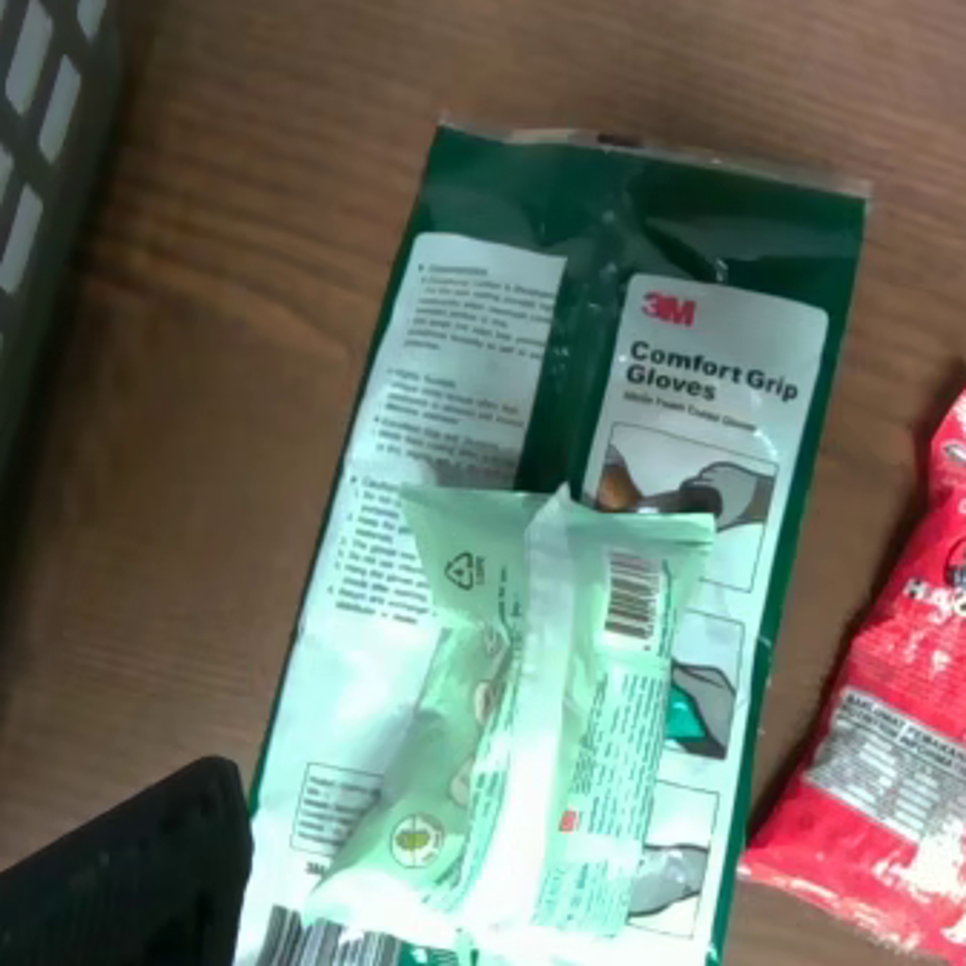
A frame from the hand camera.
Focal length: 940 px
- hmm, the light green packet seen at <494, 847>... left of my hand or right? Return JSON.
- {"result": "left"}
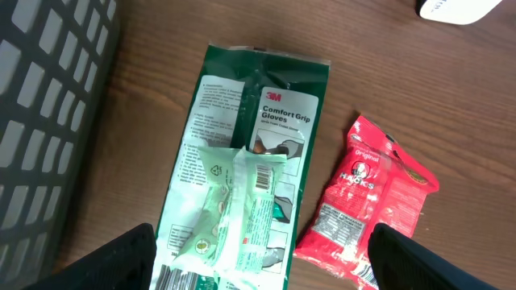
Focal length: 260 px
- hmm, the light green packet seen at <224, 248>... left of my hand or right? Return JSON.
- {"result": "left"}
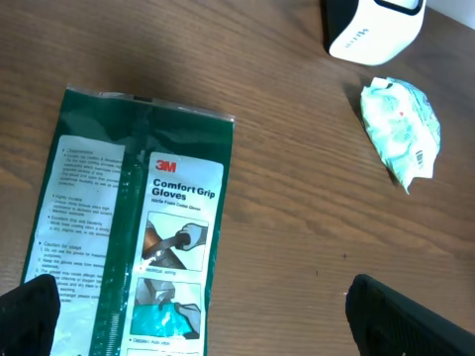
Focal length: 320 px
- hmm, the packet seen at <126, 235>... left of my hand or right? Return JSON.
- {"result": "left"}
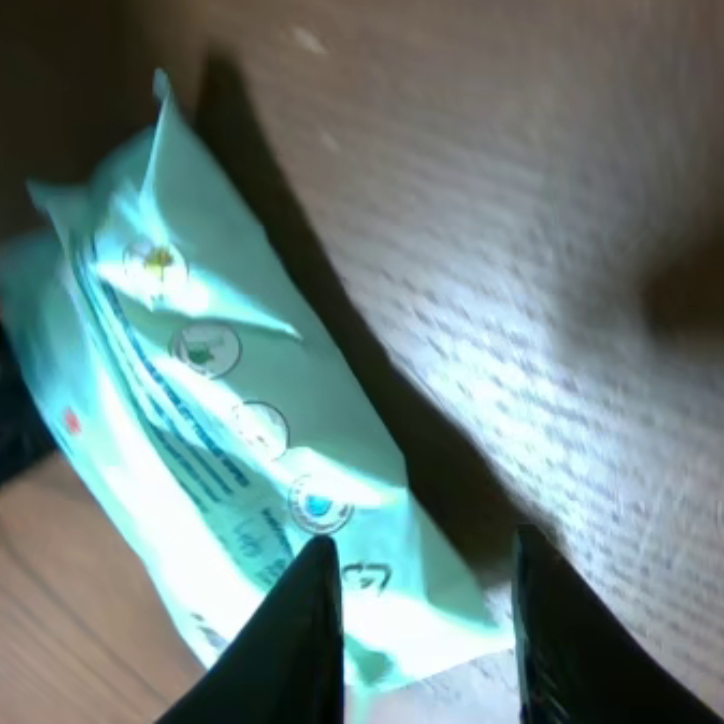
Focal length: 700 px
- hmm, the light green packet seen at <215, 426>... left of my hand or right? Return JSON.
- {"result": "left"}
